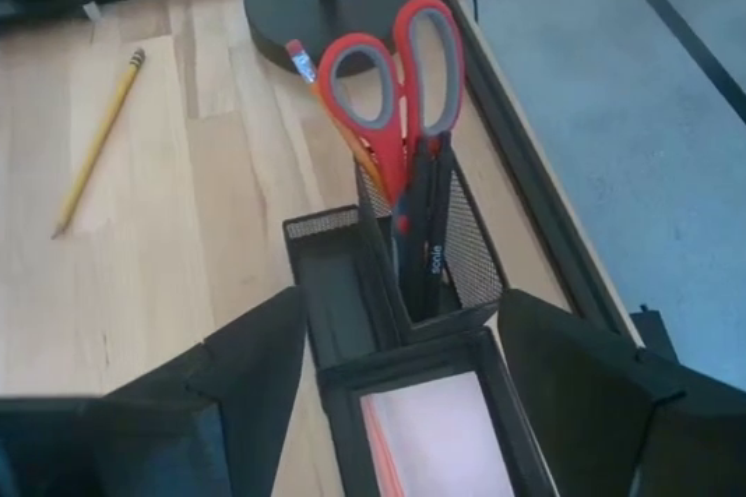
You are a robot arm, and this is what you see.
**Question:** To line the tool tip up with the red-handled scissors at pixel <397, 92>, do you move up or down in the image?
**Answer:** up

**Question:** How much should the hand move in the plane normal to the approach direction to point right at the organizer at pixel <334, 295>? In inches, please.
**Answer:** left by 1.2 / down by 3.3

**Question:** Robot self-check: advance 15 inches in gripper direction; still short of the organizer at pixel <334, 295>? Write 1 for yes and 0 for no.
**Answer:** 0

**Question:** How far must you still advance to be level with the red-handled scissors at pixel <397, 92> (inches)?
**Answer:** 5.4

